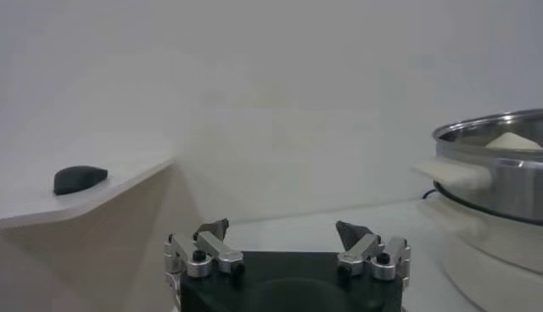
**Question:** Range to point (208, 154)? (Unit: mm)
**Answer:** 713 mm.

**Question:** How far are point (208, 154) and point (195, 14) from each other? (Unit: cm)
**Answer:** 32.8 cm.

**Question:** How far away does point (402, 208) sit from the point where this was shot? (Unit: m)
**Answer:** 0.665 m.

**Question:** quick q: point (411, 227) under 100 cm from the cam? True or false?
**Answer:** True.

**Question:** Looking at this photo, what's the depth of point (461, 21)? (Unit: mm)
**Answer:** 606 mm.

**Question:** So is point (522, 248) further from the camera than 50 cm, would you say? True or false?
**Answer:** False.

